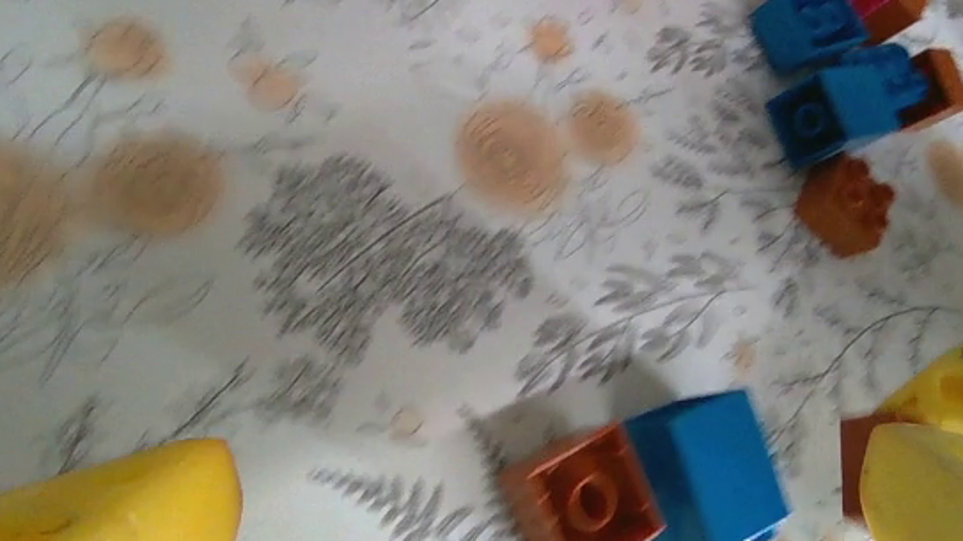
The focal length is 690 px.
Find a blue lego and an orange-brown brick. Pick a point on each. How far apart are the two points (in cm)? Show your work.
Blue lego: pixel (807, 25), depth ≈ 30.3 cm
Orange-brown brick: pixel (584, 504), depth ≈ 18.6 cm
Offset across the image ≈ 19.4 cm
Depth offset = 30.3 - 18.6 = 11.7 cm
Total distance = sqrt(offset across the image^2 + depth offset^2) = sqrt(19.4^2 + 11.7^2) = 22.7 cm
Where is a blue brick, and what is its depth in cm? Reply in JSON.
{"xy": [701, 447], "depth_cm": 19.3}
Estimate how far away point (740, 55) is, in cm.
30.9
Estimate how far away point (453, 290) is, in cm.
20.8
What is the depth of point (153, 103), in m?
0.184
